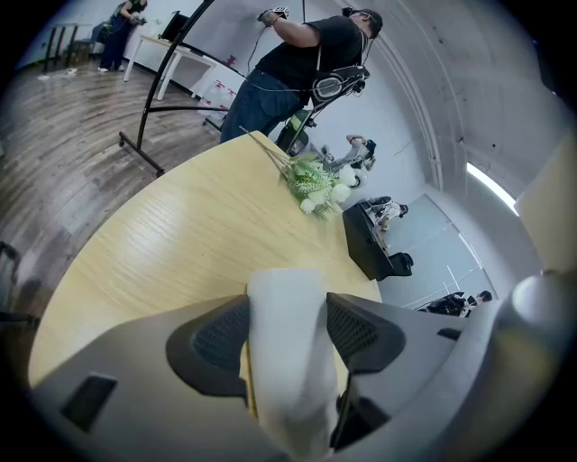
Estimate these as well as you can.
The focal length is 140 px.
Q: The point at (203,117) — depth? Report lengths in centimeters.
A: About 153.0 cm.
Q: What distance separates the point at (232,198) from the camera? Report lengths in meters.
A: About 0.173 m.
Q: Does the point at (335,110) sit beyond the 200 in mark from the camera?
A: No.
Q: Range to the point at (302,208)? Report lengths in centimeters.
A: About 28.6 cm.
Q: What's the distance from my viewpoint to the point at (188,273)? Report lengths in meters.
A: About 0.096 m.
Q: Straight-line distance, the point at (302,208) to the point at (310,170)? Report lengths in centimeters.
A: About 8.4 cm.
